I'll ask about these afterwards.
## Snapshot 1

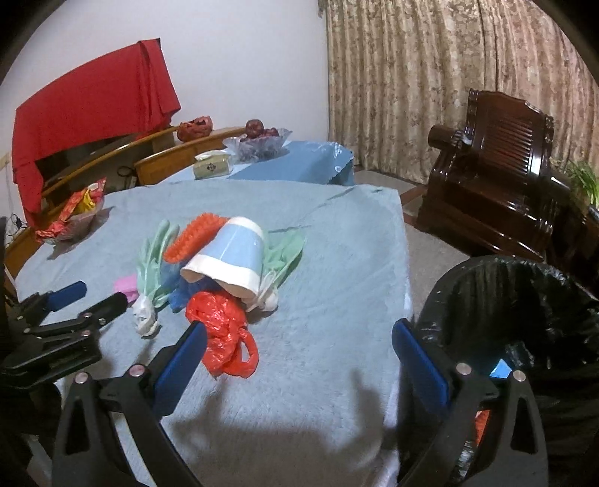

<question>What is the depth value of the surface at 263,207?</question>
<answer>The distance from the camera to the surface at 263,207 comes out to 441 millimetres.</answer>
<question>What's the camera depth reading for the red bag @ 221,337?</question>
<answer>The photo places the red bag @ 221,337 at a depth of 181 millimetres.</answer>
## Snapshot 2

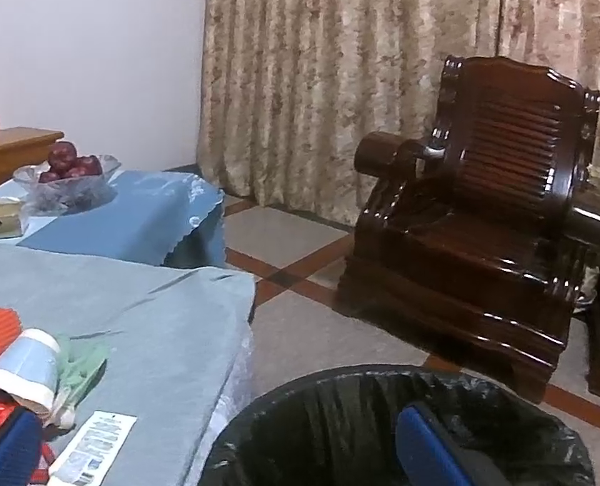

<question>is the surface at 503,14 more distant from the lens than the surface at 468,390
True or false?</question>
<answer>true</answer>
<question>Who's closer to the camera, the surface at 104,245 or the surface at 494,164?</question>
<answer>Of the two, the surface at 104,245 and the surface at 494,164, the one nearest the camera is the surface at 104,245.</answer>
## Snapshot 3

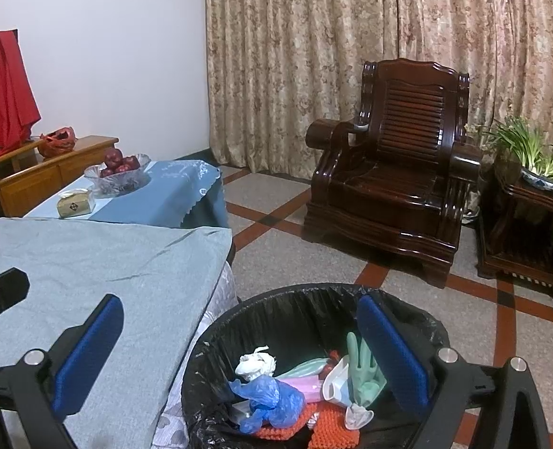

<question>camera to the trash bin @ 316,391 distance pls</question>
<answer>Seen from the camera, the trash bin @ 316,391 lies at a depth of 397 millimetres.</answer>
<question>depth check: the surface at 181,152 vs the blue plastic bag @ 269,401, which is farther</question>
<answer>When the surface at 181,152 and the blue plastic bag @ 269,401 are compared by camera distance, the farther is the surface at 181,152.</answer>
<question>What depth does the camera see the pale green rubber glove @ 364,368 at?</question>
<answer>The photo places the pale green rubber glove @ 364,368 at a depth of 391 millimetres.</answer>
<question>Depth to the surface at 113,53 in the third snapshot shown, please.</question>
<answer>The camera is separated from the surface at 113,53 in the third snapshot shown by 1673 millimetres.</answer>
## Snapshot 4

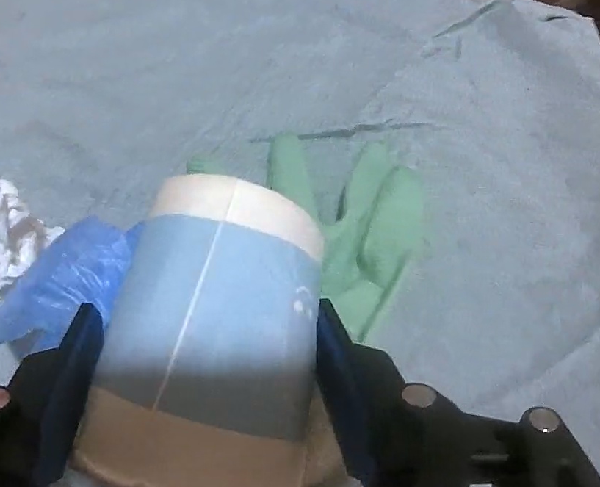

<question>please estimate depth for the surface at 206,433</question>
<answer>The surface at 206,433 is at a depth of 85 millimetres.</answer>
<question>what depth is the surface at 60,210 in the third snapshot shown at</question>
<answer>The camera is separated from the surface at 60,210 in the third snapshot shown by 744 millimetres.</answer>
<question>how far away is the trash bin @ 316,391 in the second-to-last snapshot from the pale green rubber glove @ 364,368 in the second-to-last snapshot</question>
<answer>The 3D distance between the pale green rubber glove @ 364,368 in the second-to-last snapshot and the trash bin @ 316,391 in the second-to-last snapshot comes to 81 millimetres.</answer>
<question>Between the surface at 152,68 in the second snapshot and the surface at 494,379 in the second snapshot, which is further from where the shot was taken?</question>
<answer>Comparing how far the surface at 494,379 in the second snapshot and the surface at 152,68 in the second snapshot are from the camera, the farther is the surface at 152,68 in the second snapshot.</answer>
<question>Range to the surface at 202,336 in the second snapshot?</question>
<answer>Measured from the camera, the surface at 202,336 in the second snapshot is 502 millimetres away.</answer>
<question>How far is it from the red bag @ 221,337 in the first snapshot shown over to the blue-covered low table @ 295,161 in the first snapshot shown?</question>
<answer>The estimated distance from the blue-covered low table @ 295,161 in the first snapshot shown to the red bag @ 221,337 in the first snapshot shown is 675 millimetres.</answer>
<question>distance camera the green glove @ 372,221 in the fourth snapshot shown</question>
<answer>From the lens, the green glove @ 372,221 in the fourth snapshot shown is about 187 millimetres away.</answer>
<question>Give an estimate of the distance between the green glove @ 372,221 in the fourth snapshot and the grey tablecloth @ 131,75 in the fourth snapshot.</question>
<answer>A straight line from the green glove @ 372,221 in the fourth snapshot to the grey tablecloth @ 131,75 in the fourth snapshot would be 227 millimetres long.</answer>
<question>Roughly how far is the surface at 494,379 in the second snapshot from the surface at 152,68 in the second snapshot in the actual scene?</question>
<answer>A straight line from the surface at 494,379 in the second snapshot to the surface at 152,68 in the second snapshot would be 2341 millimetres long.</answer>
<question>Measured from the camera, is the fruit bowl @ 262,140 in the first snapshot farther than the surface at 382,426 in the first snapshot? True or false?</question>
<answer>true</answer>
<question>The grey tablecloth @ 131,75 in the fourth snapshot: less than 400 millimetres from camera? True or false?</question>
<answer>true</answer>
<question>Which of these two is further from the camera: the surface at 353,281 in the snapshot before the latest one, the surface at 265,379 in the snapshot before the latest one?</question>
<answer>Checking the surface at 353,281 in the snapshot before the latest one against the surface at 265,379 in the snapshot before the latest one, the farther from the camera turns out to be the surface at 353,281 in the snapshot before the latest one.</answer>
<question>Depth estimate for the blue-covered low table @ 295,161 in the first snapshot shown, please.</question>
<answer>The blue-covered low table @ 295,161 in the first snapshot shown has a depth from the camera of 731 millimetres.</answer>
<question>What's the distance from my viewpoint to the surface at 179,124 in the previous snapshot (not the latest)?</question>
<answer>The surface at 179,124 in the previous snapshot (not the latest) is at a depth of 2453 millimetres.</answer>
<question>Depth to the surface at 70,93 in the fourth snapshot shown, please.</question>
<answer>The photo places the surface at 70,93 in the fourth snapshot shown at a depth of 301 millimetres.</answer>
